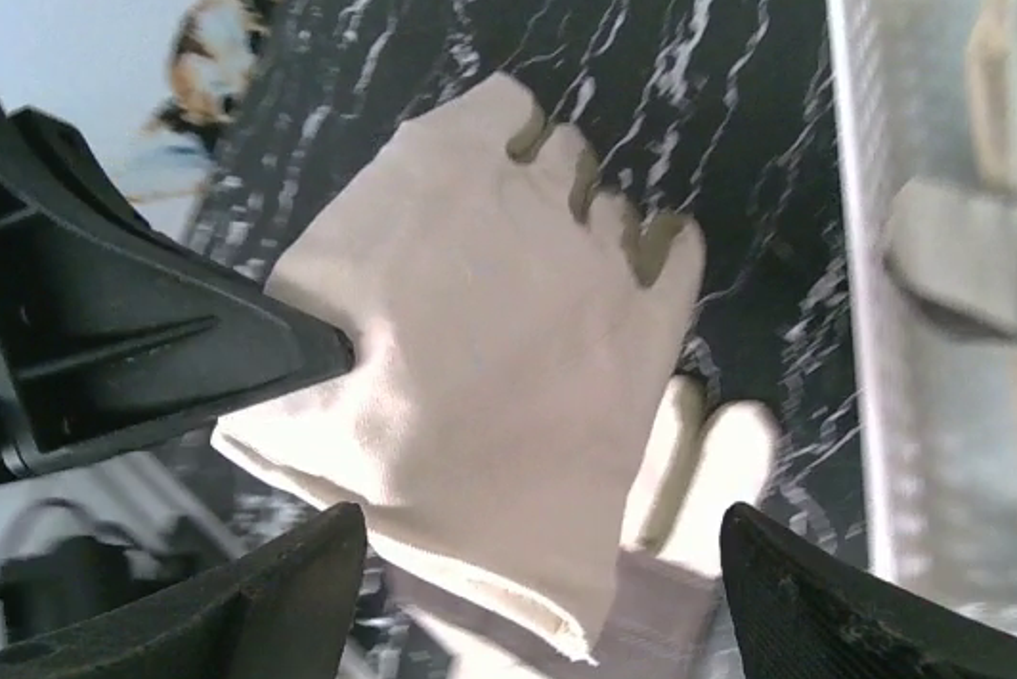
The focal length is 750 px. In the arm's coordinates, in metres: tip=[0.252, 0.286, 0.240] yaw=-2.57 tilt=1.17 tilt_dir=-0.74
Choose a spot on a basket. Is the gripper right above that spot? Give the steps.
Basket: pixel (943, 450)
Where the gripper would land: (803, 568)
Offset right in the picture ≈ 0.062 m
Offset up in the picture ≈ 0.046 m
Picture right, in the arm's axes = (cos(yaw), sin(yaw)) = (cos(-2.57), sin(-2.57)) = (-0.841, -0.541)
Picture up, in the arm's axes = (-sin(yaw), cos(yaw)) = (0.541, -0.841)
Move = offset right × picture right + offset up × picture up = 0.062 × (-0.841, -0.541) + 0.046 × (0.541, -0.841) = (-0.027, -0.072) m
New position = tip + move = (0.252, 0.286) + (-0.027, -0.072) = (0.225, 0.214) m
Length of the move = √((-0.027)² + (-0.072)²) = 0.077 m
Lined up (within 0.02 m)? 0.077 ≥ 0.02, so no
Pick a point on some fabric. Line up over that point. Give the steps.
Fabric: pixel (509, 306)
Where the gripper would land: (803, 568)
Offset right in the picture ≈ -0.040 m
Offset up in the picture ≈ 0.070 m
Picture right, in the arm's axes = (cos(yaw), sin(yaw)) = (cos(-2.57), sin(-2.57)) = (-0.841, -0.541)
Picture up, in the arm's axes = (-sin(yaw), cos(yaw)) = (0.541, -0.841)
Move = offset right × picture right + offset up × picture up = -0.040 × (-0.841, -0.541) + 0.070 × (0.541, -0.841) = (0.072, -0.037) m
New position = tip + move = (0.252, 0.286) + (0.072, -0.037) = (0.324, 0.249) m
Length of the move = √(0.072² + (-0.037)²) = 0.081 m
Lined up to begin with (within 0.02 m)? 0.081 ≥ 0.02, so no
